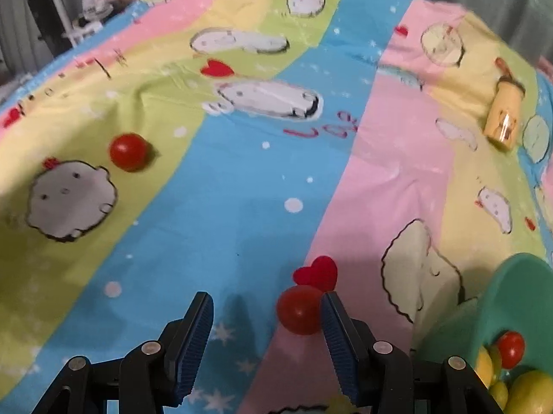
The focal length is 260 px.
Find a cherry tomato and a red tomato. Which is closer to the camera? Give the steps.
Cherry tomato: at (128, 150), depth ≈ 17.6 cm
Red tomato: at (299, 302), depth ≈ 13.5 cm
Depths: 13.5 < 17.6
Closer to the camera: red tomato
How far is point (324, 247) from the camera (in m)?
0.171
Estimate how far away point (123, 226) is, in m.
0.168
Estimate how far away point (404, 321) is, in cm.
12.2
